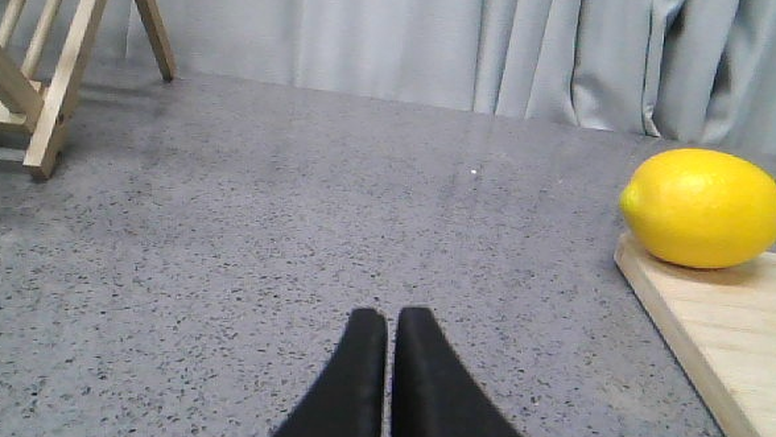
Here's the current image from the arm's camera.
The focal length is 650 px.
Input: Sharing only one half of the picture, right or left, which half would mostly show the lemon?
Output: right
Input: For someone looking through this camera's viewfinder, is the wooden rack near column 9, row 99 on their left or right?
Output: left
